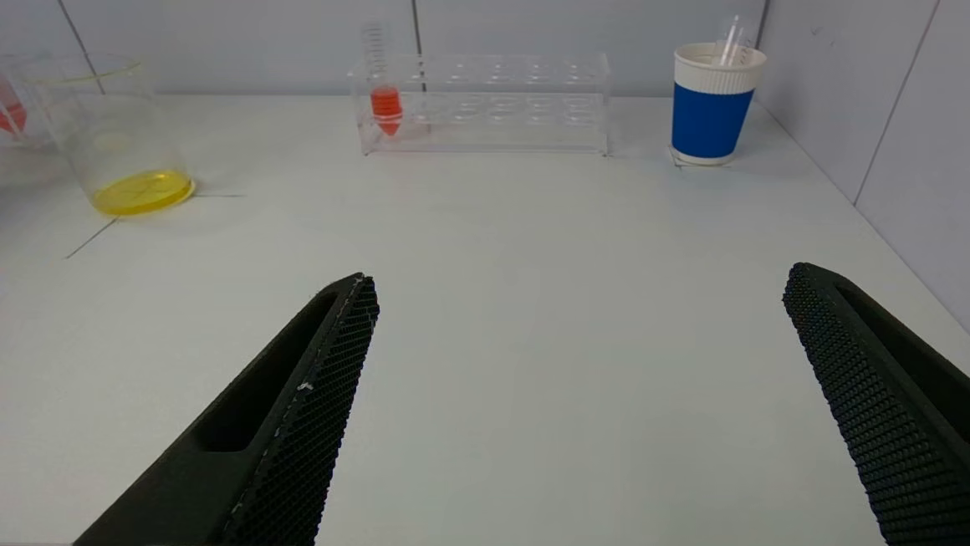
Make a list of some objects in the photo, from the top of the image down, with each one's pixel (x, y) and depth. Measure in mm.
clear plastic tube: [736, 42]; 635 mm
clear plastic tube: [385, 97]; 503 mm
blue paper cup: [712, 100]; 459 mm
clear plastic cup: [100, 111]; 383 mm

